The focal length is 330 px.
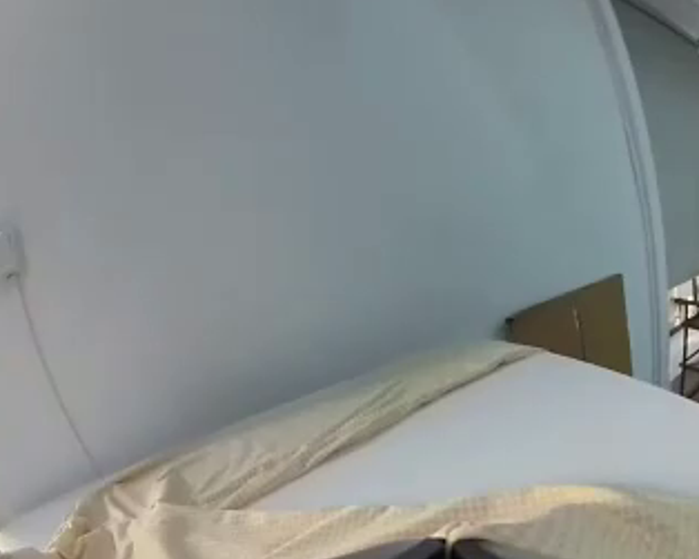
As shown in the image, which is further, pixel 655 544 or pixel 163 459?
pixel 163 459

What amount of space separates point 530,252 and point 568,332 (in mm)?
293

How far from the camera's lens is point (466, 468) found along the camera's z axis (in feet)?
0.746

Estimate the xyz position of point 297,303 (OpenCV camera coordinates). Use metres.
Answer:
(-0.113, 0.051, 0.759)

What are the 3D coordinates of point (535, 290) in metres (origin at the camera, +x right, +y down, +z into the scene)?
(0.547, 0.011, 0.917)

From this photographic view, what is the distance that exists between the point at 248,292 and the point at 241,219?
0.151 meters

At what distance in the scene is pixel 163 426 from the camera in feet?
2.206

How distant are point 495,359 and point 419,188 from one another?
531 mm

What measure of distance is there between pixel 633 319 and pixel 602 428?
1245 millimetres

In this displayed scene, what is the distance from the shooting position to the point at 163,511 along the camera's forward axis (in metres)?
0.301

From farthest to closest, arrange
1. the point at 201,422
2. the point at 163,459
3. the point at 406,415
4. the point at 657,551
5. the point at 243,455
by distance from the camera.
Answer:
the point at 201,422, the point at 163,459, the point at 243,455, the point at 406,415, the point at 657,551

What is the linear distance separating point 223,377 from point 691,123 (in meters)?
2.880

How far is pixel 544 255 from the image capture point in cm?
93.1

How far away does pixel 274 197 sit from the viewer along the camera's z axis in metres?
0.763

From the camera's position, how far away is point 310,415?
1.627ft

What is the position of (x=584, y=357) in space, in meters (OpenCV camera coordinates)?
(0.775, 0.227, 0.921)

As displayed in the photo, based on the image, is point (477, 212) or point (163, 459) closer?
point (163, 459)

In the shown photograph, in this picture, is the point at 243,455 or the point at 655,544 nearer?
the point at 655,544

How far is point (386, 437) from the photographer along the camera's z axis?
339 millimetres

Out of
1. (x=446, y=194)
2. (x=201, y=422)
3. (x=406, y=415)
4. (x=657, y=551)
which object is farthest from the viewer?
(x=446, y=194)

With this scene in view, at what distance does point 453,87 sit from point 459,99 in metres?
0.035

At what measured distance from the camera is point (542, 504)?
147 mm

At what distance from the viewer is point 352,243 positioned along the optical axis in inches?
31.31
